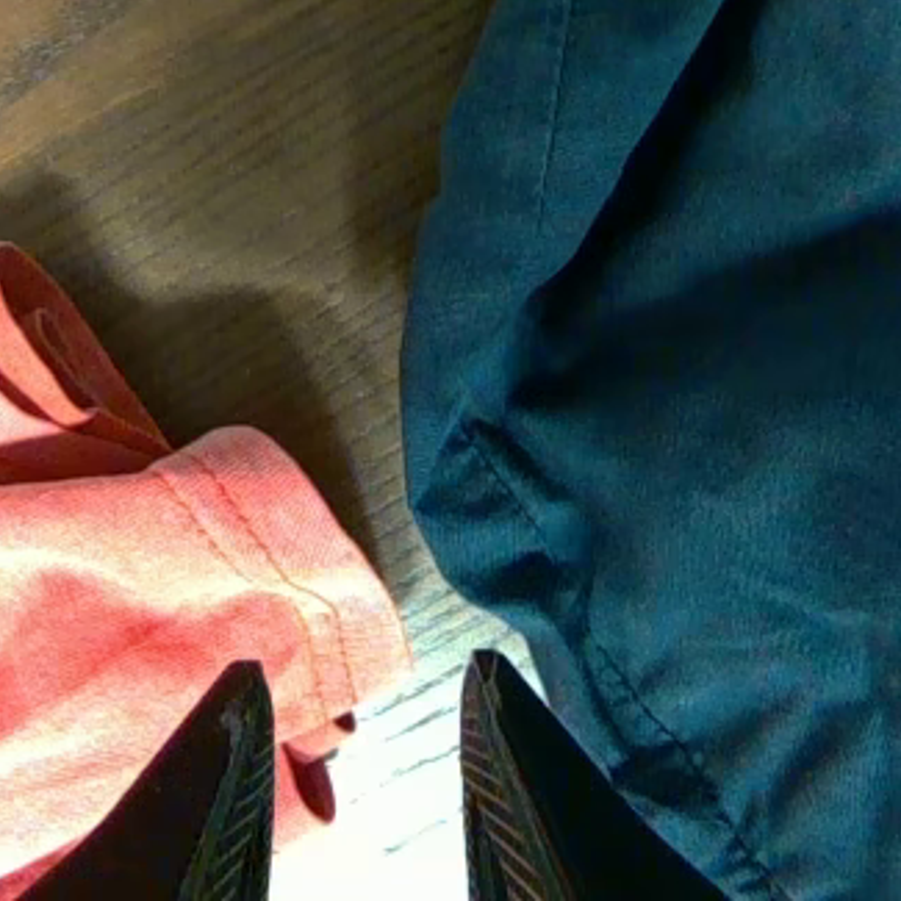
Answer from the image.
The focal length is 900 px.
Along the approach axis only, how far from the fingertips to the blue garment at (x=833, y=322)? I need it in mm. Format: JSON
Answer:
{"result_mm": 43}
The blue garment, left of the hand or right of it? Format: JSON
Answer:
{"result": "right"}
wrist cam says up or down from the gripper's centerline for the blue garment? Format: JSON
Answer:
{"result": "up"}
